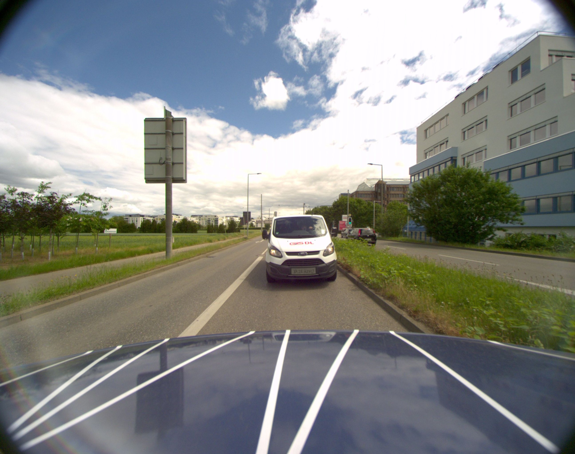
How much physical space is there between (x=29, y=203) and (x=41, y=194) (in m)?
3.46

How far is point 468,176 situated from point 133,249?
27794mm

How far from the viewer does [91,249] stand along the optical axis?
1996cm

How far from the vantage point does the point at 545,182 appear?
1880 cm

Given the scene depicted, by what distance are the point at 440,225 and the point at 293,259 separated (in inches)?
633

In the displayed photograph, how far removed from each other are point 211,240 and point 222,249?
1928 centimetres

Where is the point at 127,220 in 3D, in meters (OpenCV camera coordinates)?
(-56.04, -3.19, 70.09)

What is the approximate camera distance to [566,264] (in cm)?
823

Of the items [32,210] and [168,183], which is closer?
[168,183]

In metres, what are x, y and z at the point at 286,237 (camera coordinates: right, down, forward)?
(-0.08, 0.29, 6.98)

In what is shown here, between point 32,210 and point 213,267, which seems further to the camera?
point 32,210

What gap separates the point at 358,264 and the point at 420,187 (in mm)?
13891

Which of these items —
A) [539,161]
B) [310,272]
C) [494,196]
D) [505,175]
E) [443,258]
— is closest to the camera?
[310,272]

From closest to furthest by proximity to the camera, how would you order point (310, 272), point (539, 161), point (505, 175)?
1. point (310, 272)
2. point (539, 161)
3. point (505, 175)

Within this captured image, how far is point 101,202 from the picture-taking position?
55.8 ft

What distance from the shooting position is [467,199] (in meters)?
13.5

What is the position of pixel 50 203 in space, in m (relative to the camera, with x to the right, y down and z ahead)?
(-16.82, -1.84, 14.28)

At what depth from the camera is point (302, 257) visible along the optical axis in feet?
16.0

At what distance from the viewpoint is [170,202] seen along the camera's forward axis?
10.4 metres

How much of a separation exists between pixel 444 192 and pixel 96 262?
24074 millimetres

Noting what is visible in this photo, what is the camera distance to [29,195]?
14.5 meters

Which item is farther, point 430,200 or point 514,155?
point 514,155

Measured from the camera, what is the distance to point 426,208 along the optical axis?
16.8 meters
